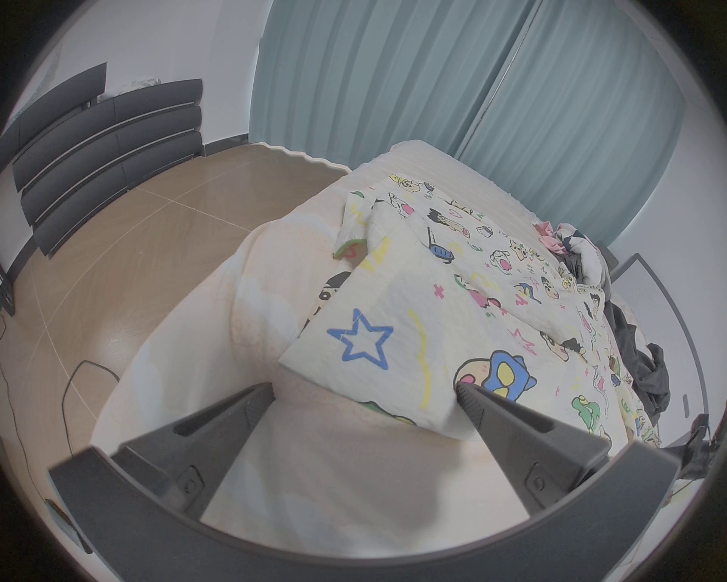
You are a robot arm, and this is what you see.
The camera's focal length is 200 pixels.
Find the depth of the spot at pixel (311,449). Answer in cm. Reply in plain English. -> The depth of the spot at pixel (311,449) is 6.6 cm.
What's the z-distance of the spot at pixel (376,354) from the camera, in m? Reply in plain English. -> Relative to the camera, the spot at pixel (376,354) sits at a depth of 0.084 m.
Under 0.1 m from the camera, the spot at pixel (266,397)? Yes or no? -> Yes
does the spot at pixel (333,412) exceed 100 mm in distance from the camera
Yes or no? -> No
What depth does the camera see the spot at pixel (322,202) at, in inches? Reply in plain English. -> In camera coordinates, the spot at pixel (322,202) has a depth of 7.0 in.
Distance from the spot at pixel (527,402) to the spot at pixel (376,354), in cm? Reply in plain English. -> As the crow flies, the spot at pixel (376,354) to the spot at pixel (527,402) is 11.0 cm.
